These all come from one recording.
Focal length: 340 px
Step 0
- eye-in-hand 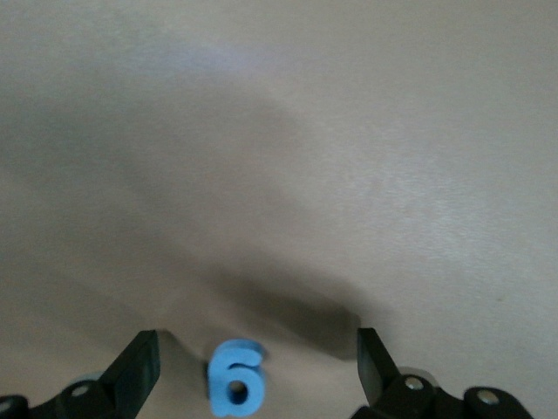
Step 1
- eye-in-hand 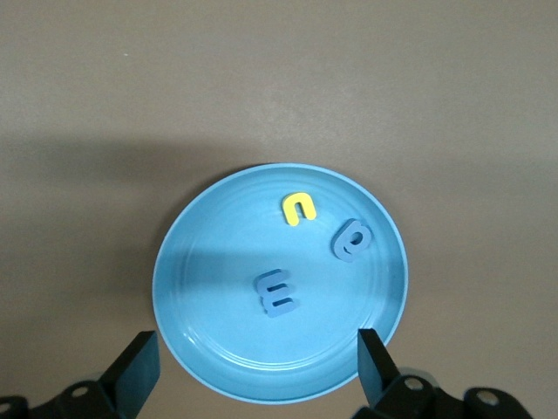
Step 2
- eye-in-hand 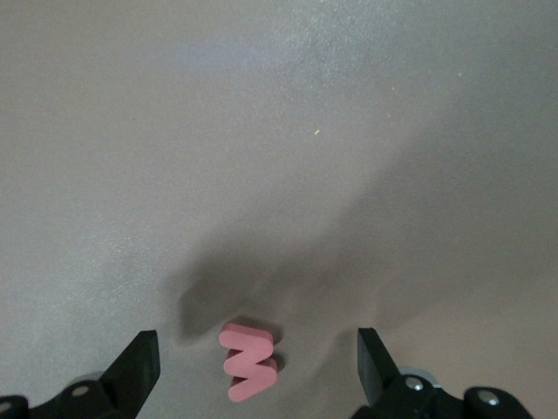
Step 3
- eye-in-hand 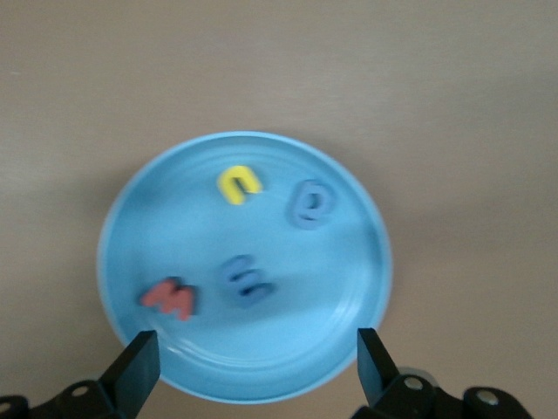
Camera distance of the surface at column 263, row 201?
approximately 24.2 cm

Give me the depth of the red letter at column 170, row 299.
approximately 24.7 cm

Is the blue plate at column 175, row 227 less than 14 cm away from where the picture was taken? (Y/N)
N

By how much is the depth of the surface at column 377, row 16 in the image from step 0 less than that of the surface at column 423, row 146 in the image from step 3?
11.1 cm

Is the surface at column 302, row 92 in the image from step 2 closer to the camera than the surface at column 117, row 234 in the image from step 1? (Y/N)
Y

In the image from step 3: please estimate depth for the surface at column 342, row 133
approximately 23.9 cm

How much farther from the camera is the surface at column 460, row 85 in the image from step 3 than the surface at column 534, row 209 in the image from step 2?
7.6 cm

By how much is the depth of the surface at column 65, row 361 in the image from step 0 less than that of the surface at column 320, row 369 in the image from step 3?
10.2 cm

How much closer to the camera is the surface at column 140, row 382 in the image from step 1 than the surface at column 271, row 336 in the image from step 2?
3.2 cm

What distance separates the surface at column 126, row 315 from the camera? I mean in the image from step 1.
approximately 27.2 cm

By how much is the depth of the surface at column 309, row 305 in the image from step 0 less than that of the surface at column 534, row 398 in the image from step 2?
2.4 cm

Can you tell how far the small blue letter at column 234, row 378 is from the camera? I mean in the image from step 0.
approximately 14.3 cm

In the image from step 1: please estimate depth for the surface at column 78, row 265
approximately 25.9 cm

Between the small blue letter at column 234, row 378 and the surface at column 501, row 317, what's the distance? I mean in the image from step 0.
approximately 12.1 cm

